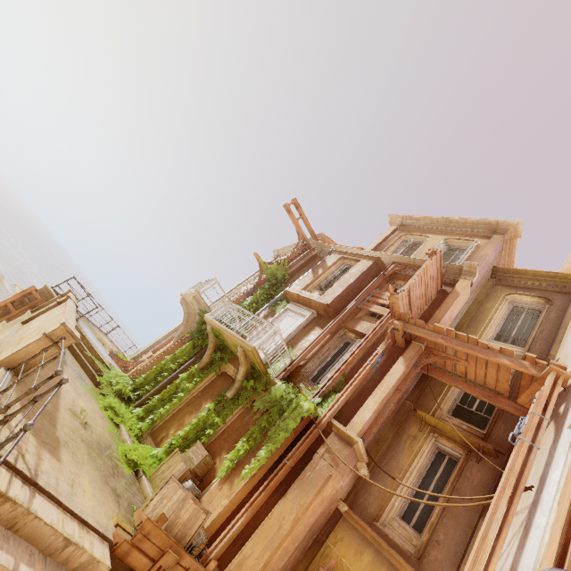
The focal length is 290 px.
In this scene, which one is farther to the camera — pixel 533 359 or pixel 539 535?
pixel 533 359

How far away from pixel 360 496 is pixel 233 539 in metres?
3.71

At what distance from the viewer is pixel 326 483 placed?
696cm

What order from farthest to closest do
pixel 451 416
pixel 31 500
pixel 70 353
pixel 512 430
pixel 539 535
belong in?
pixel 70 353 > pixel 451 416 > pixel 512 430 > pixel 539 535 > pixel 31 500

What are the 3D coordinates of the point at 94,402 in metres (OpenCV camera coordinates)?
(-5.99, 3.67, 8.93)

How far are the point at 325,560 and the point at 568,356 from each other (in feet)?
28.3

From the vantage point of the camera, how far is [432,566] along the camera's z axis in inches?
259

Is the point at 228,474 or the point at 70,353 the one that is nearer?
the point at 228,474

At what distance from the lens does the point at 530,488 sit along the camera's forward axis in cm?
530

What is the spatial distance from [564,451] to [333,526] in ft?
18.7

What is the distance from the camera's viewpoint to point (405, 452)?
877cm

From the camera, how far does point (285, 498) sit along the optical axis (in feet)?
22.7

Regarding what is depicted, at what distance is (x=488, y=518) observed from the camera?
4961 millimetres

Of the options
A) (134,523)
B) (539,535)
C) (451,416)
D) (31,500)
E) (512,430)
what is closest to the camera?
(31,500)

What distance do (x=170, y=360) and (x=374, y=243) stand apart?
1190 centimetres

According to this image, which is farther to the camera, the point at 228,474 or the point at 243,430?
the point at 243,430

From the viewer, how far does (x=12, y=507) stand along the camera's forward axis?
3.49m

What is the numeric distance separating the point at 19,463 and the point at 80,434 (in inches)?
109

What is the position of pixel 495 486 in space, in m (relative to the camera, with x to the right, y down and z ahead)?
(5.25, 5.02, 7.13)

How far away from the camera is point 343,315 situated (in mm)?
11812

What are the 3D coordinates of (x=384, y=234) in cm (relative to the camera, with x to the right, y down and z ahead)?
(567, -293, 1628)

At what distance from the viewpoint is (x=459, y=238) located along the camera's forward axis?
1409cm

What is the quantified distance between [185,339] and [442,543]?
11406 millimetres
